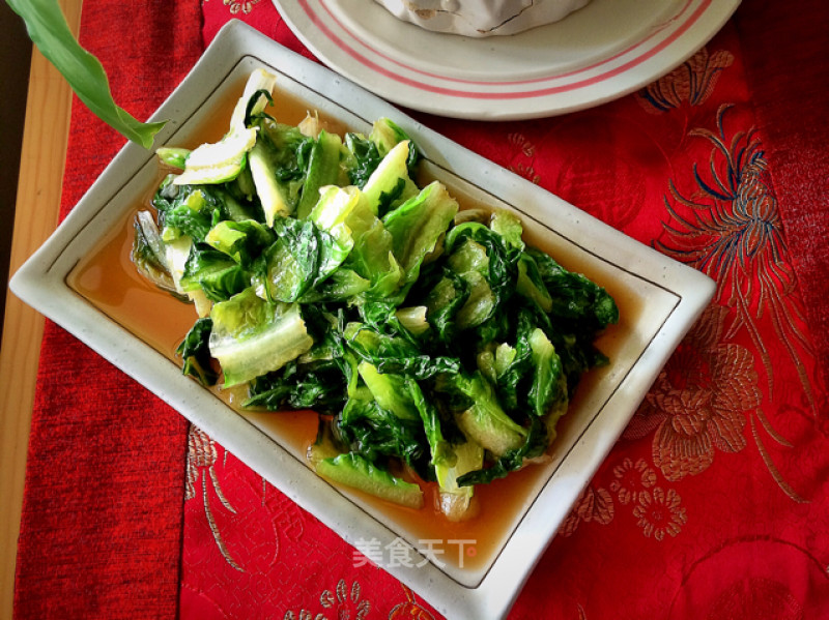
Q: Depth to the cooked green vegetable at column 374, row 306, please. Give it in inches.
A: The camera is 14.8 in from the cooked green vegetable at column 374, row 306.
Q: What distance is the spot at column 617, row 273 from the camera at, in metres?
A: Approximately 0.393 m.
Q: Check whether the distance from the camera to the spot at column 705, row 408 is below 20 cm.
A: no
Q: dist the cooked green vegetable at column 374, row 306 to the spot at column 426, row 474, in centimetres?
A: My estimate is 6.3 cm.
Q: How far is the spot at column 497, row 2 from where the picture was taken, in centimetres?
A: Roughly 40.1 cm.
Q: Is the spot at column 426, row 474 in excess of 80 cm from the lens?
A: no
